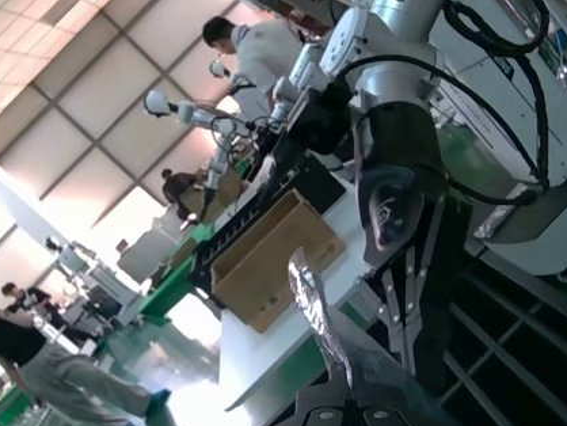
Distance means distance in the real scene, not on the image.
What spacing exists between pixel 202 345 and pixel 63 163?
12.156 ft

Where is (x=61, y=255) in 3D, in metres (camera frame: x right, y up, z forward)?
(-2.460, -0.467, 6.050)

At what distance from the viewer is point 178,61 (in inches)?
264.44

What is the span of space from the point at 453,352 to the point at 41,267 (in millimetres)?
6905

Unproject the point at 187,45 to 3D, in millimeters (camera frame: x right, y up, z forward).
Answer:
(-1211, 2129, 6695)

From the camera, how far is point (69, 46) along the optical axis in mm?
6639

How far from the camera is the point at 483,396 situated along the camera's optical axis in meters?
0.443

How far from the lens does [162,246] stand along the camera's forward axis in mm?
6512

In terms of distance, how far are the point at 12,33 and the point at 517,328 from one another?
20.967ft

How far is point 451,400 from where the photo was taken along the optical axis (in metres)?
0.469

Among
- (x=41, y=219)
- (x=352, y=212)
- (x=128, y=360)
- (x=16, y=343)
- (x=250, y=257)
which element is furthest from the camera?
(x=41, y=219)

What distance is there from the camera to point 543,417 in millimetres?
396

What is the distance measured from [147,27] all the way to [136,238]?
2.663m

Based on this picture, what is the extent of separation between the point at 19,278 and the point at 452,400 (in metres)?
7.047

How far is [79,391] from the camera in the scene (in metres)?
3.688

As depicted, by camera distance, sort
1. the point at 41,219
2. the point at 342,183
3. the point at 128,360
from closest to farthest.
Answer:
the point at 342,183 < the point at 128,360 < the point at 41,219

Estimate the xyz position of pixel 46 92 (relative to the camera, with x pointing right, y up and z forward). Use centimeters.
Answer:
(-296.1, 150.8, 669.4)

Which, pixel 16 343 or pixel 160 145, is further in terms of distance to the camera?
pixel 160 145

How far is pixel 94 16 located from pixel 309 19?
596.0cm

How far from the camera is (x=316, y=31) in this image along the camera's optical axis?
1611 mm

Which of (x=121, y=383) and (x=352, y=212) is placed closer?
(x=352, y=212)

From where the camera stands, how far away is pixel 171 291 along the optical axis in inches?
110.02

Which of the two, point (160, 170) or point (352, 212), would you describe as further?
point (160, 170)
